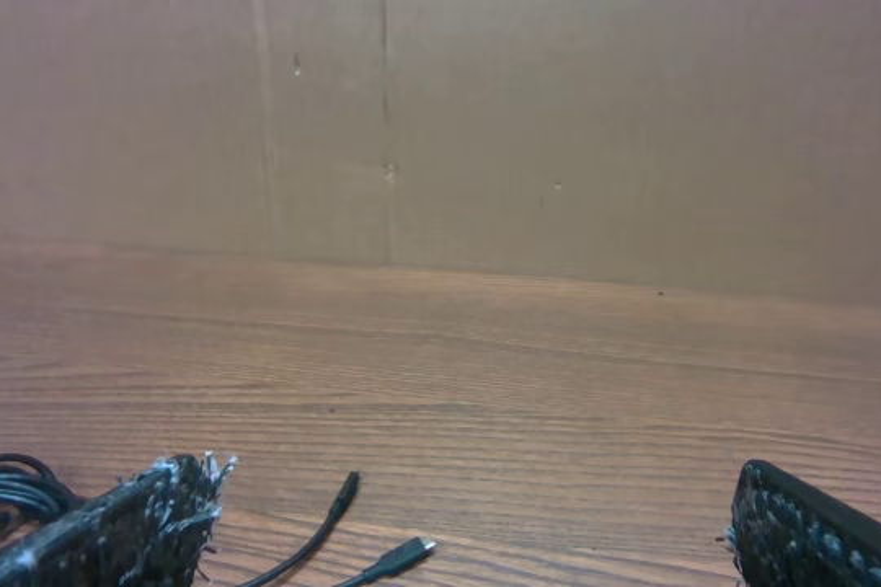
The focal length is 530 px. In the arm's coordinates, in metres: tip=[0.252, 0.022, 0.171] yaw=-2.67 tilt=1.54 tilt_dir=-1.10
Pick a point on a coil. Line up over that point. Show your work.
Coil: pixel (0, 486)
Going straight down, the gripper lands: below the picture
Gap right in the picture ~ -0.261 m
Gap up in the picture ~ 0.142 m
Picture right, in the arm's axes = (cos(yaw), sin(yaw)) = (cos(-2.67), sin(-2.67)) = (-0.891, -0.454)
Picture up, in the arm's axes = (-sin(yaw), cos(yaw)) = (0.454, -0.891)
Move = gap right * picture right + gap up * picture up = -0.261 * (-0.891, -0.454) + 0.142 * (0.454, -0.891) = (0.297, -0.008) m
New position = tip + move = (0.252, 0.022) + (0.297, -0.008) = (0.549, 0.014) m
Distance to move = sqrt(0.297**2 + (-0.008)**2) = 0.297 m
Lined up before the move (within 0.02 m)? 0.297 >= 0.02, so no
